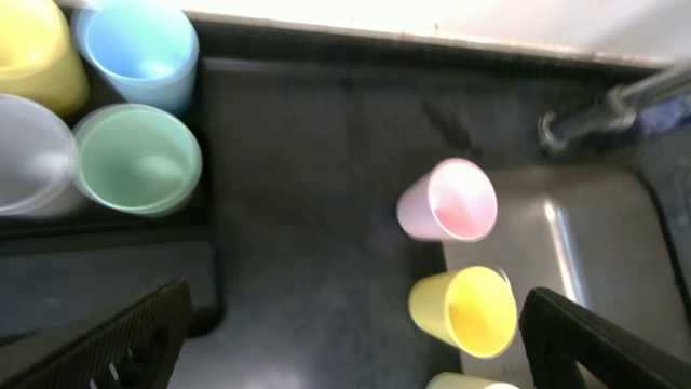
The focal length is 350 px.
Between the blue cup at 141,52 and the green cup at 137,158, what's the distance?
About 9.1 cm
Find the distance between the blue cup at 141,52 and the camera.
About 28.5 cm
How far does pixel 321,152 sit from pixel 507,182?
About 27.1 cm
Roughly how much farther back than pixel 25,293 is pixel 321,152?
About 12.3 cm
